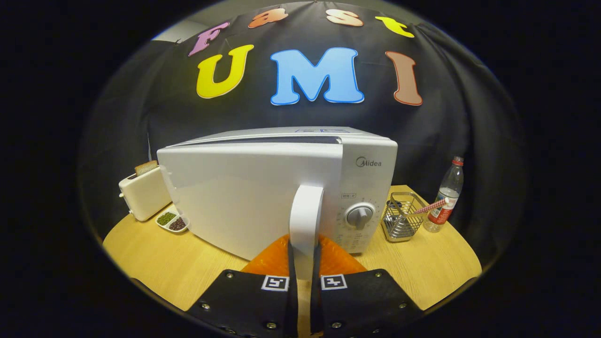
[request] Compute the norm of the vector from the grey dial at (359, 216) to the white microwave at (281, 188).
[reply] About 11.1 cm.
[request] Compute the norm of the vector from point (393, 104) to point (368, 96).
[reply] About 9.6 cm.
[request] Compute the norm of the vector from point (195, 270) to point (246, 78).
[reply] About 72.1 cm.
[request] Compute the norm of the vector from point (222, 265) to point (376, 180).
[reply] About 31.2 cm.
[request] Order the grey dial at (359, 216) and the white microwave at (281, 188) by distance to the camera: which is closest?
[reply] The white microwave.
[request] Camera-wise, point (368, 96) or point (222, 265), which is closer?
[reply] Point (222, 265).
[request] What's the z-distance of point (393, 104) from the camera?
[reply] About 42.6 cm.
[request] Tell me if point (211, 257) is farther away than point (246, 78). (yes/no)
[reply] No.
